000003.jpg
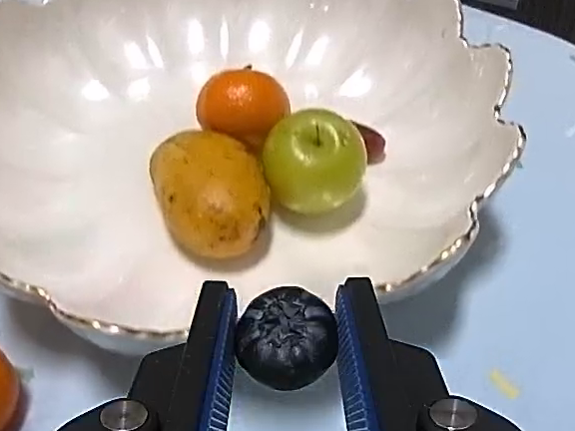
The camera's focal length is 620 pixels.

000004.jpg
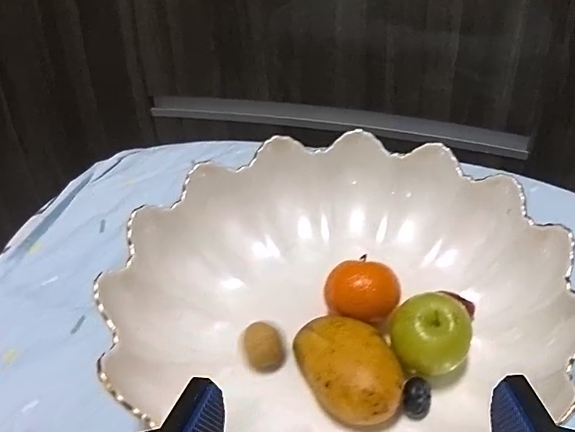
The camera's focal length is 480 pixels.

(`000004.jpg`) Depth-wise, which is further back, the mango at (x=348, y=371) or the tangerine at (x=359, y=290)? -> The tangerine is the more distant one.
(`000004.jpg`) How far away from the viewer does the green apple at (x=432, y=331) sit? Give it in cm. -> Around 25.9 cm.
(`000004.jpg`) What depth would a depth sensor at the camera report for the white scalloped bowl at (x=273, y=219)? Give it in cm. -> The white scalloped bowl at (x=273, y=219) sits about 35.7 cm away.
